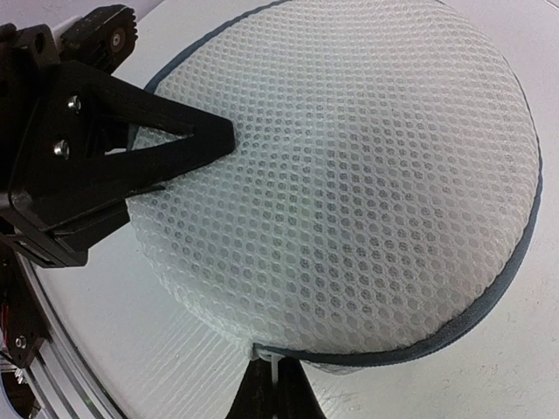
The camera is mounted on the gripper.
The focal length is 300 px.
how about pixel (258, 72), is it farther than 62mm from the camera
yes
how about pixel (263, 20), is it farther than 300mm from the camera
no
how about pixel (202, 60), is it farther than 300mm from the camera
no
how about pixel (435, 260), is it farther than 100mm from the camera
no
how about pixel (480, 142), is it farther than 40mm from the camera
yes
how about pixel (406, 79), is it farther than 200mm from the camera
no
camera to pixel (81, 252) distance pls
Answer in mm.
112
